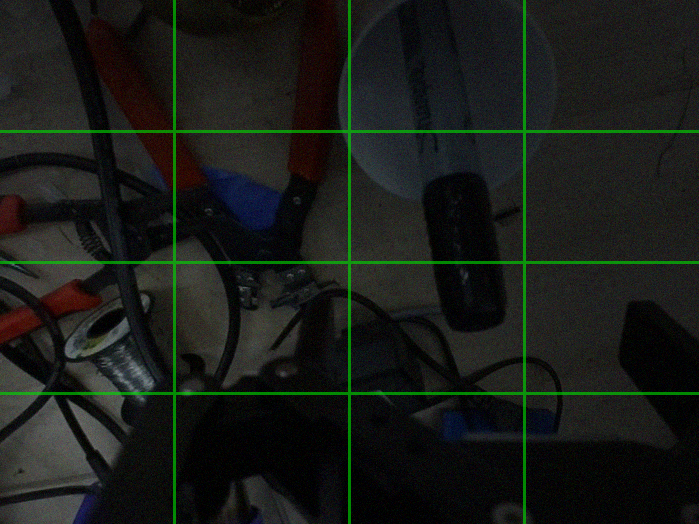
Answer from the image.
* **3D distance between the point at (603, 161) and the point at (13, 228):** 0.30 m
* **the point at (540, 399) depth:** 0.37 m
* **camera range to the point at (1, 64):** 0.25 m
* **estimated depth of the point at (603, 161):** 0.27 m
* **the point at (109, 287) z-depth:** 0.31 m
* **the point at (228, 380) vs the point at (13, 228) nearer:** The point at (13, 228)
